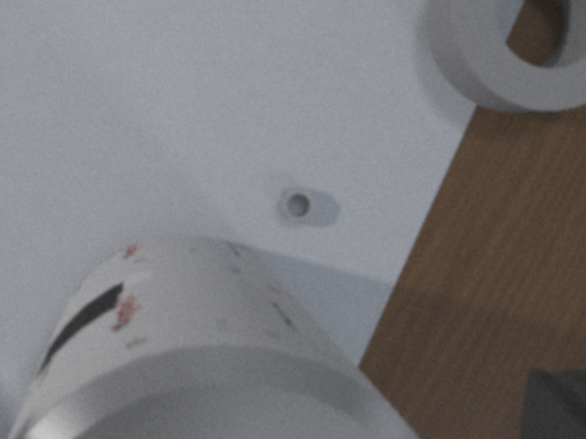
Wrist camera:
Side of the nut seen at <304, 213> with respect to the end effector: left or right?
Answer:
right
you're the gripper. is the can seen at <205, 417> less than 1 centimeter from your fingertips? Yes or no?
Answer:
no
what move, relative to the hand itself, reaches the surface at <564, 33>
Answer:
13.1 centimeters to the right / 3.2 centimeters up / 13.7 centimeters forward
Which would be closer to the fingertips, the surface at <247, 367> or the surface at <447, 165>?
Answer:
the surface at <247, 367>
